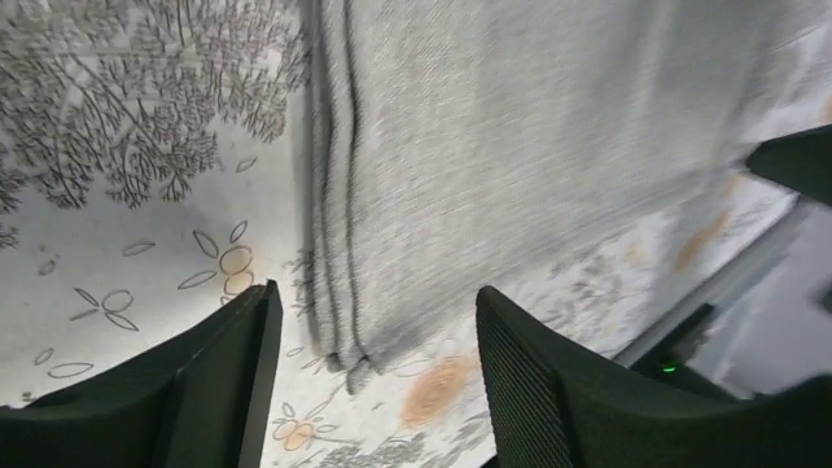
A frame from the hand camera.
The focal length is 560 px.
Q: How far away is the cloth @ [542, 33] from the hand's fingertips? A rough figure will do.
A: Estimated at 11 centimeters.
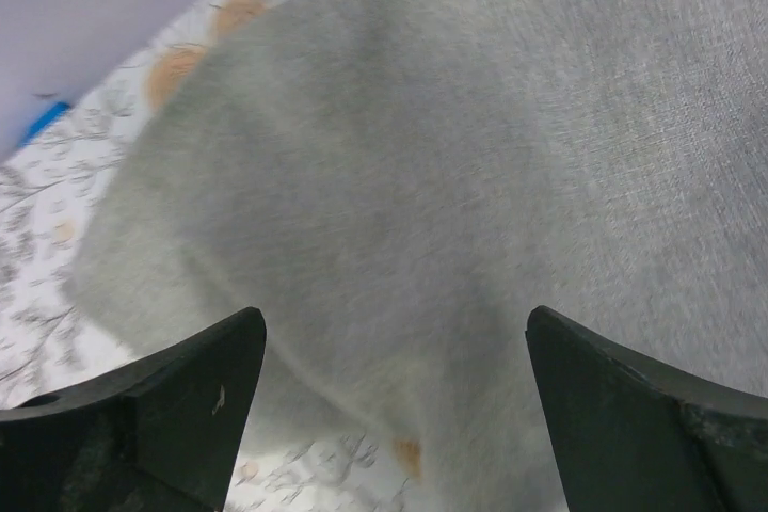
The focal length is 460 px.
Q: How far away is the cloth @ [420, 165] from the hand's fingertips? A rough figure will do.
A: Estimated at 8 centimeters.
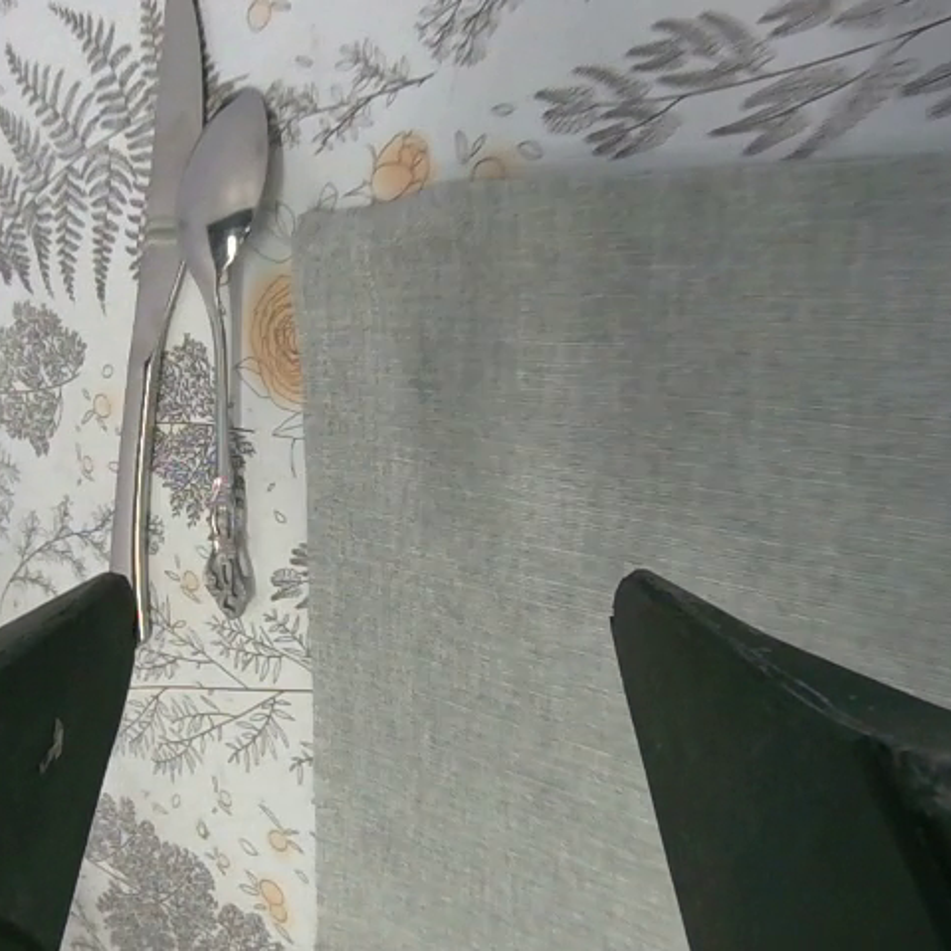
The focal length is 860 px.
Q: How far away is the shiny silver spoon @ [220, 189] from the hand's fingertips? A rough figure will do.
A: Estimated at 15 centimeters.
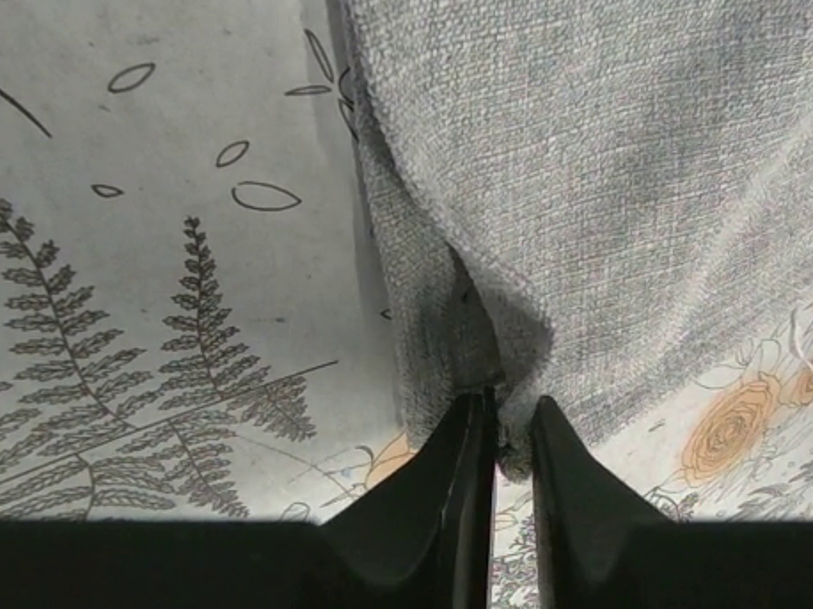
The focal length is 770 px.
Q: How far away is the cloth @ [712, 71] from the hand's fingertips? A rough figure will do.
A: Estimated at 7 centimeters.
